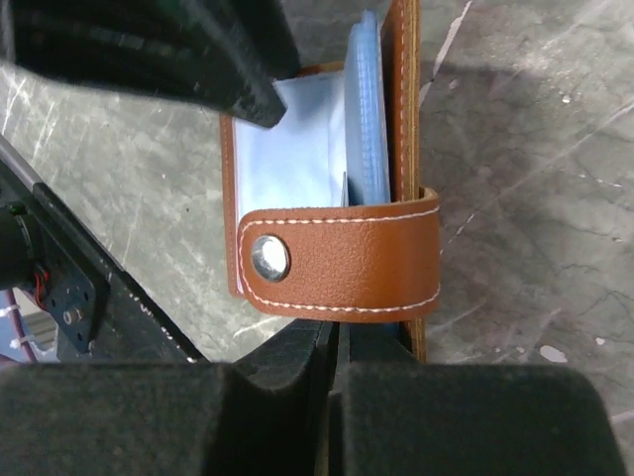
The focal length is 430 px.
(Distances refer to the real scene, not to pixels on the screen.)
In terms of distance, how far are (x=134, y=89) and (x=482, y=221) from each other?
0.123 m

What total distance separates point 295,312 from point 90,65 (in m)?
0.103

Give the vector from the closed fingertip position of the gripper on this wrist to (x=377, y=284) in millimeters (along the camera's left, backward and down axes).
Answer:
(-2, 69, -9)

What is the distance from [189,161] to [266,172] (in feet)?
0.216

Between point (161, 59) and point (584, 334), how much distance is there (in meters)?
0.157

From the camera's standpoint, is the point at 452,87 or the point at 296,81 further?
the point at 296,81

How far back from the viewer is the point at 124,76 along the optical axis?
0.140 meters

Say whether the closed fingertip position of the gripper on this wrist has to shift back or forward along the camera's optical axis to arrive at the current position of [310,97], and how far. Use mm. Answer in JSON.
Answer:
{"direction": "forward", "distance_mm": 21}

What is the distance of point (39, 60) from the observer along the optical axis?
0.127m

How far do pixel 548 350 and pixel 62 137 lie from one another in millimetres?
331

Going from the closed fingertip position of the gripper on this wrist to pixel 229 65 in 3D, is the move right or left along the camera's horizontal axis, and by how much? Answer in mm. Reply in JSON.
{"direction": "left", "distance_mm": 36}

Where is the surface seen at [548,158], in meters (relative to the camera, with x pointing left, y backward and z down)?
(-0.072, -0.127, -0.025)

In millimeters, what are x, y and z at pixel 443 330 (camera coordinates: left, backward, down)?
(-48, -160, 35)

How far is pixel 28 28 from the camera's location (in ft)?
0.382

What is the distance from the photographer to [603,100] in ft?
0.378

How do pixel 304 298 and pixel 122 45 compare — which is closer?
pixel 304 298

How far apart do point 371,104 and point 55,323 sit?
0.390 metres

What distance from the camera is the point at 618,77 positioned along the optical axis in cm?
11.2

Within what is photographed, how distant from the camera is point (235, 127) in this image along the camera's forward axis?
0.654ft

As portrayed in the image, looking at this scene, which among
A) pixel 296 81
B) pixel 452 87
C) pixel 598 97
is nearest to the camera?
pixel 598 97

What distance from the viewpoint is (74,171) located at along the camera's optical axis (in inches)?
12.45

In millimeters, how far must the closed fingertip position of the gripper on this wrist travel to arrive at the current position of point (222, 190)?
102

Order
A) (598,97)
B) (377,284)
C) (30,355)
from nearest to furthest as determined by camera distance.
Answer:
(377,284)
(598,97)
(30,355)

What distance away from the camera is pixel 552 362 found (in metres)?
0.137

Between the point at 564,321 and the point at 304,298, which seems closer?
the point at 304,298

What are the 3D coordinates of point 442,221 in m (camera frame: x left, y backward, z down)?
(-0.046, -0.153, -0.006)

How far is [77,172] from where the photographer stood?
31.4cm
